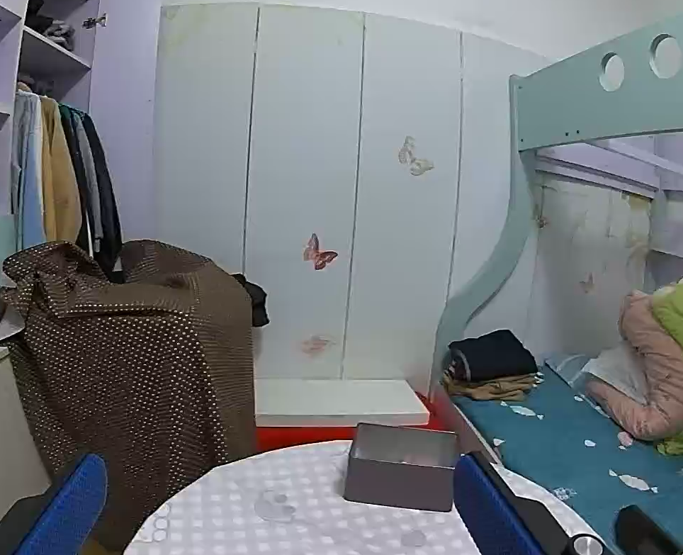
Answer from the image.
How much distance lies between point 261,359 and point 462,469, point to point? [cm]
158.4cm

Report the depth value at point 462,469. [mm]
106mm

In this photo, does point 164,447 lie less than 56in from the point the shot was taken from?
yes

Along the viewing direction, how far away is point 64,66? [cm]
117.8cm

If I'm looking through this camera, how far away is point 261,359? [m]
1.631m

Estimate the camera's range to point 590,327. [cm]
179.5cm

